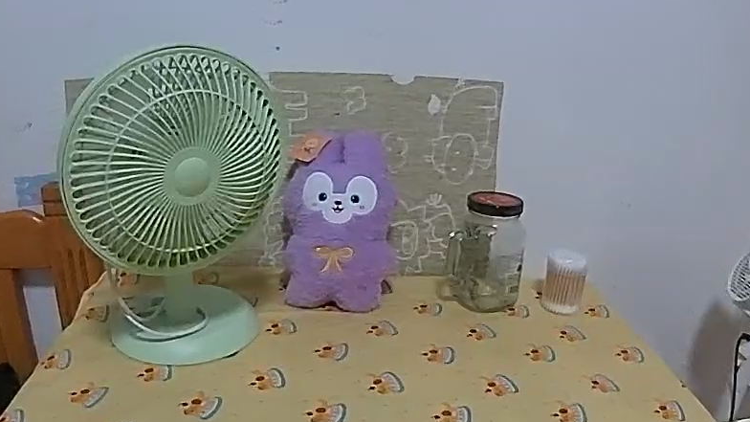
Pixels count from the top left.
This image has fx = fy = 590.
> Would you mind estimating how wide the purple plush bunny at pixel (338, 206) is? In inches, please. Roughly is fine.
~5 inches
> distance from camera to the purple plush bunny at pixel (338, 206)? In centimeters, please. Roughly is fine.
~71 centimeters
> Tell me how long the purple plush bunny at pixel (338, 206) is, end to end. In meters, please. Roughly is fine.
~0.22 meters
